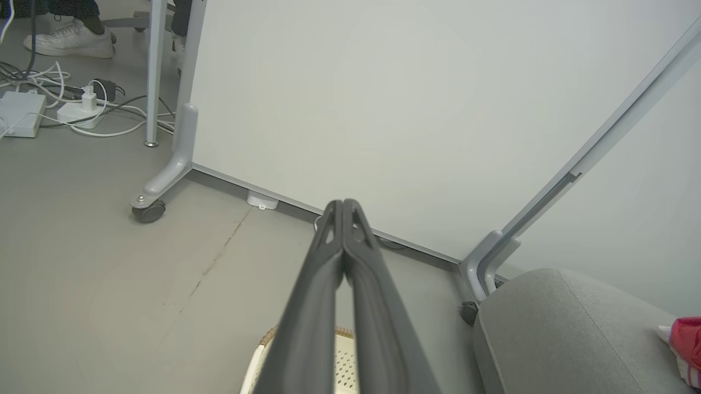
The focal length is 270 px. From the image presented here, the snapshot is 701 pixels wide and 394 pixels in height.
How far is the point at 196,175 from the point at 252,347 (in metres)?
0.553

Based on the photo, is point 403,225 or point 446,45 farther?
point 403,225

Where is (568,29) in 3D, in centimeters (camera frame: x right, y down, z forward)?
(46.7, -34.0, 55.3)

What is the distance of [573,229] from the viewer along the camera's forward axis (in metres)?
0.836

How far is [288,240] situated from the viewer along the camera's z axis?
0.782 meters

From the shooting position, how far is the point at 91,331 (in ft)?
1.412

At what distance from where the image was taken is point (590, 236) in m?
0.851

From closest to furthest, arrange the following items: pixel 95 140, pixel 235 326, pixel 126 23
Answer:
pixel 235 326, pixel 95 140, pixel 126 23

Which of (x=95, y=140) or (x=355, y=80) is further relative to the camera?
(x=95, y=140)

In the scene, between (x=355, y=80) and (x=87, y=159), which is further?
(x=87, y=159)

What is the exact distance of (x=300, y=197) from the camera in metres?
0.804

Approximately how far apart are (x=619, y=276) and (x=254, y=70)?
1.392 metres

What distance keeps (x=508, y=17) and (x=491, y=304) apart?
664 millimetres

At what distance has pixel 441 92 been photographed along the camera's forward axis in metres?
0.633

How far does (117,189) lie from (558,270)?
1097mm

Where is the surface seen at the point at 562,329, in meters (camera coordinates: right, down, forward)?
(0.399, 0.268, 0.488)

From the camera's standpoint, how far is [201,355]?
0.473 metres

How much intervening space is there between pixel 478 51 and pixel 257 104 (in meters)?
0.527

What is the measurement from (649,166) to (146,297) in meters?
1.279

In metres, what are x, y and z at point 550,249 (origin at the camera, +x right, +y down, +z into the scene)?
(0.673, 0.207, 0.886)

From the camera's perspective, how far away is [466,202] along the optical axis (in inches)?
31.35

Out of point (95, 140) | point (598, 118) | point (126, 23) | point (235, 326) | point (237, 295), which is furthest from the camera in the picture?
point (126, 23)

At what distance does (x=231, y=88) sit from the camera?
643 millimetres
